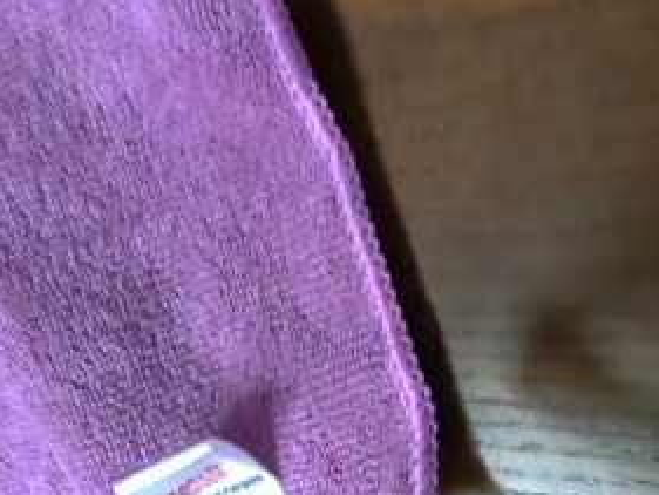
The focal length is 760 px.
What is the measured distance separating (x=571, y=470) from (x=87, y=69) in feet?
0.363

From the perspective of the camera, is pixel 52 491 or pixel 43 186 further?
pixel 52 491

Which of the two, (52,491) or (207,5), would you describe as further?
(52,491)

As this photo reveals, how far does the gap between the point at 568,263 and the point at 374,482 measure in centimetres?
5.0

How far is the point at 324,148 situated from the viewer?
5.01 inches

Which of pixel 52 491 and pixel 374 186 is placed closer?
pixel 374 186

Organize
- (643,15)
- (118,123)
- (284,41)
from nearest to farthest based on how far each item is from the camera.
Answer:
(643,15)
(284,41)
(118,123)

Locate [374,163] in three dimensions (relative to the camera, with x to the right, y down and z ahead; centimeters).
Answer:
(0.8, -1.4, 13.0)

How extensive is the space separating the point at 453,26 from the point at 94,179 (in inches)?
2.84

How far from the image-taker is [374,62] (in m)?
0.129

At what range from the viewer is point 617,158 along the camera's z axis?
4.21 inches

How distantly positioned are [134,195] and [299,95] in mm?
40

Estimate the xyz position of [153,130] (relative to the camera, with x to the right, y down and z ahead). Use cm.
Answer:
(-3.1, -2.1, 14.6)

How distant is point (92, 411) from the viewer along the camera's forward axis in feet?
0.479

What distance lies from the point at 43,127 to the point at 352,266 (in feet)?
0.216

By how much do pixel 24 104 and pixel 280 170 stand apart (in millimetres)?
52

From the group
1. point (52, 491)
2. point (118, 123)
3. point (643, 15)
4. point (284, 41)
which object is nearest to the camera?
point (643, 15)

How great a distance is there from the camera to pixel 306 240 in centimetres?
13.3

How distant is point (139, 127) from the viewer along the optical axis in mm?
147

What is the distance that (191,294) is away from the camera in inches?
5.72

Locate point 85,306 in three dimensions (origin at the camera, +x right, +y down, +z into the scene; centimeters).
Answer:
(-4.4, 1.1, 14.8)

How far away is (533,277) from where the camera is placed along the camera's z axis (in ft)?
0.378

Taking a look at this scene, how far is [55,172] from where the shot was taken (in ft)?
0.493
